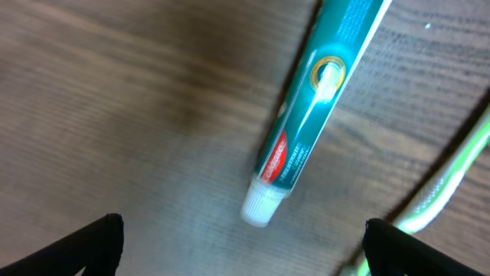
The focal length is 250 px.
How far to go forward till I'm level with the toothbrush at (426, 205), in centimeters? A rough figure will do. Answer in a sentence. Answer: The forward offset of the toothbrush at (426, 205) from the gripper's fingertips along the gripper's axis is 3 cm.
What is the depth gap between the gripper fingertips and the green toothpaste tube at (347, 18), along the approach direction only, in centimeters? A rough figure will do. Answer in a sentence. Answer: The approach-axis offset between the TCP and the green toothpaste tube at (347, 18) is 4 cm.
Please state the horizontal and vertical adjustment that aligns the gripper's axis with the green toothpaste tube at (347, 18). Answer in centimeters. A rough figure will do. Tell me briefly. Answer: Shift 4 cm to the right and 7 cm up.
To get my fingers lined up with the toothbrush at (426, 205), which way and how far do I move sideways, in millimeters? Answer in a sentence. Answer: The horizontal offset in the image from the tool tip to the toothbrush at (426, 205) is 97 mm to the right.
